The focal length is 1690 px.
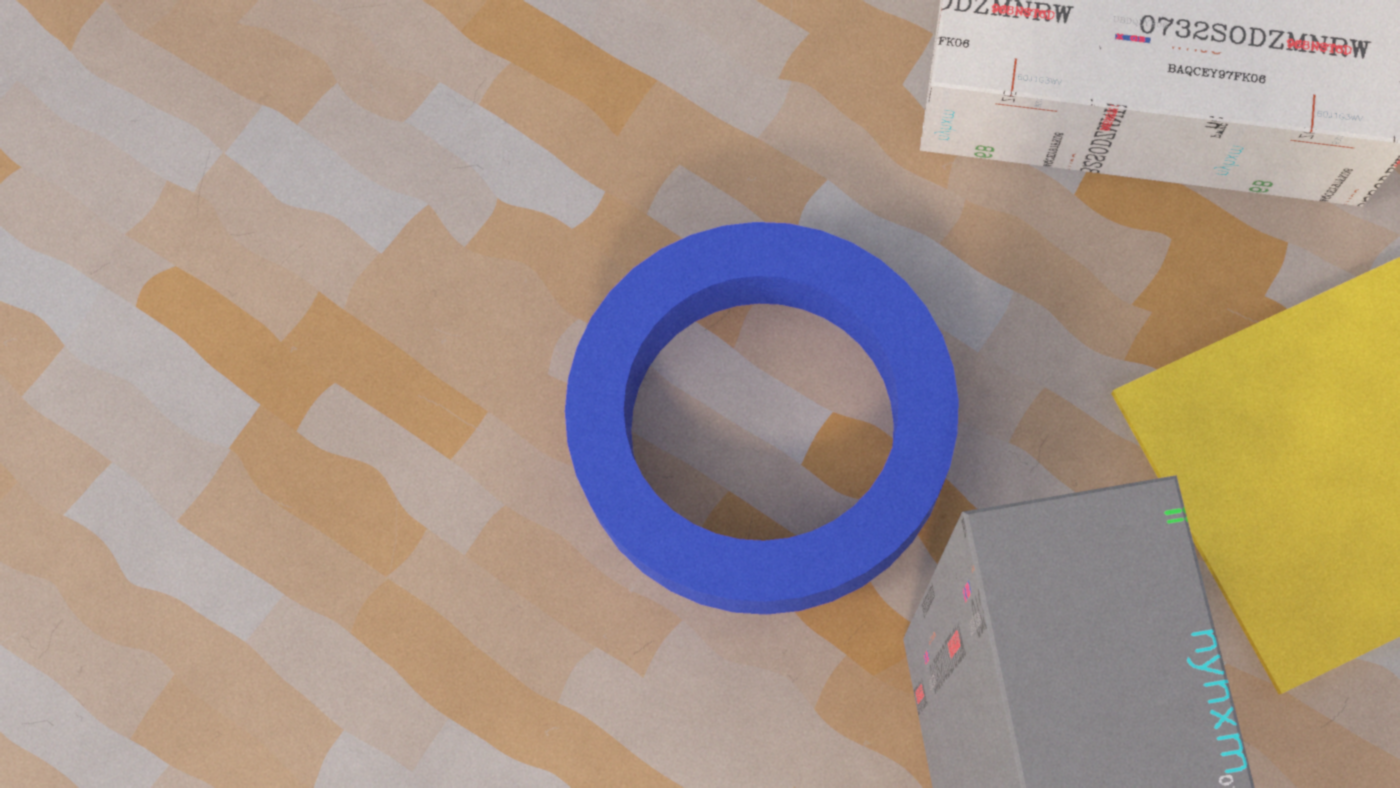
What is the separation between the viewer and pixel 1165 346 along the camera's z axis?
1.605 ft

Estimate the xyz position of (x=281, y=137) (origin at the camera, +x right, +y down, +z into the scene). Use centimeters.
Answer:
(-13.0, -8.0, 52.2)

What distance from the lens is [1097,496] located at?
30.4 centimetres

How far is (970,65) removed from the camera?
46.8cm

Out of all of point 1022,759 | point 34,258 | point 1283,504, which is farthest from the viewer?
point 34,258

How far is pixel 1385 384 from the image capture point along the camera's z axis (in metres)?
0.479

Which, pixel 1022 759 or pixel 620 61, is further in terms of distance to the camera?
pixel 620 61

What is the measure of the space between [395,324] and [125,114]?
0.114 m

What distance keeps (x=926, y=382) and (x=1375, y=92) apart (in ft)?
0.476

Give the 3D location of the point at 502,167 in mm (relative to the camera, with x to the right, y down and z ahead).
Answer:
(-60, -69, 516)

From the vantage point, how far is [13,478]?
497 millimetres

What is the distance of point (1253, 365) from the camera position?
0.483 m

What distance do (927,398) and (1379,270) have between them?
0.464ft

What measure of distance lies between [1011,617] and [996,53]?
8.57 inches

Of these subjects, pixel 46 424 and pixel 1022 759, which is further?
pixel 46 424

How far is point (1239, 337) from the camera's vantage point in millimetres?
485

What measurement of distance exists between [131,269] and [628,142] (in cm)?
15.6

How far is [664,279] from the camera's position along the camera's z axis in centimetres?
47.7

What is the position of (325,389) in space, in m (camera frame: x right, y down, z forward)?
(-0.111, -0.001, 0.499)

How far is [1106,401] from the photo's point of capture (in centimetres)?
48.6

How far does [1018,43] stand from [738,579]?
168mm

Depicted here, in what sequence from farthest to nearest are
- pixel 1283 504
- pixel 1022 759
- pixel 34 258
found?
pixel 34 258 → pixel 1283 504 → pixel 1022 759
